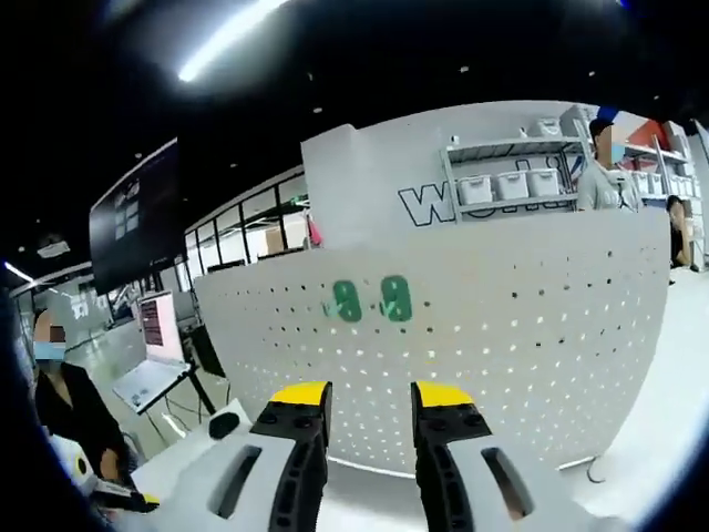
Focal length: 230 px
How far off is the spot at (277, 190) from whoever took this picture (meters)? Format: JSON
Answer: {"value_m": 3.79}
Compute the norm of the vector from the spot at (277, 190) to the spot at (352, 370). [meters] Format: JSON
Answer: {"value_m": 4.20}
What distance separates the spot at (217, 111) from the spot at (394, 120) (meters)? Format: JSON
Answer: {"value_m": 2.11}
From the viewpoint of this shot, is the spot at (394, 120) under 3.6 m away? Format: JSON
Answer: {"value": true}
Between the spot at (512, 330) and the spot at (493, 187), how far is it (meters)? Format: JSON
Answer: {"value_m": 2.08}
Okay, the spot at (480, 113) versus the spot at (217, 111): which one's closer to the camera? Format: JSON
Answer: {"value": "spot at (217, 111)"}
depth from camera for the spot at (493, 187)
[meters] Format: JSON
Answer: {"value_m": 1.81}
Can you see whether the spot at (352, 370) or the spot at (512, 330) is farther from the camera? Format: JSON
Answer: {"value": "spot at (352, 370)"}
